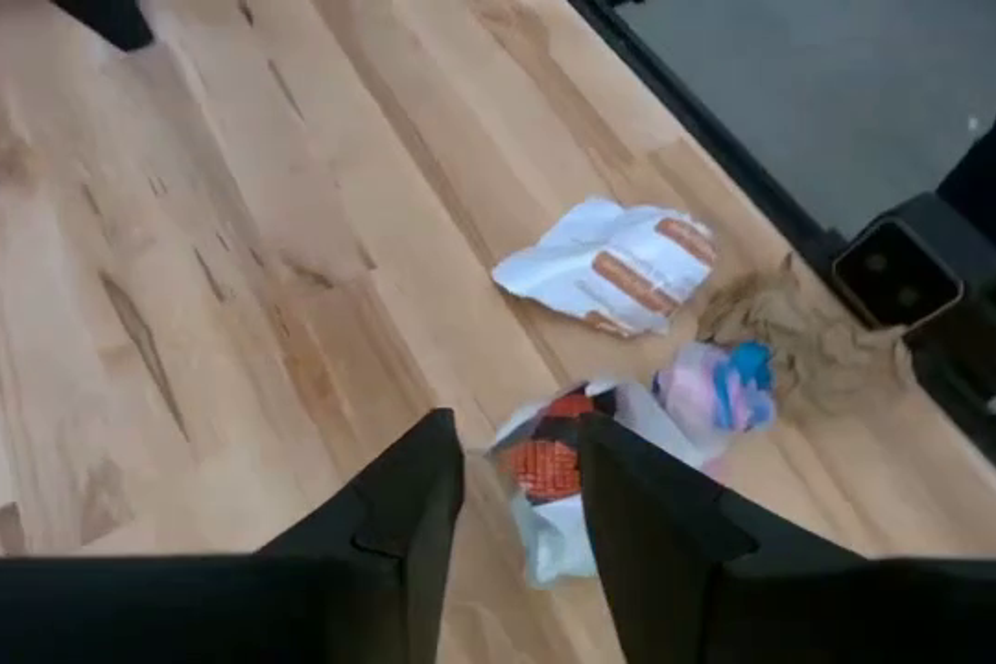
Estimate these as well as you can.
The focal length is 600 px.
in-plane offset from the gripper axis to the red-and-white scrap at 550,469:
right: 0.018 m, down: 0.061 m
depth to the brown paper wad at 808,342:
0.239 m
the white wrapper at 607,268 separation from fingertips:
0.170 m
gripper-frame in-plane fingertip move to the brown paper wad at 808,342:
right: 0.125 m, down: 0.028 m
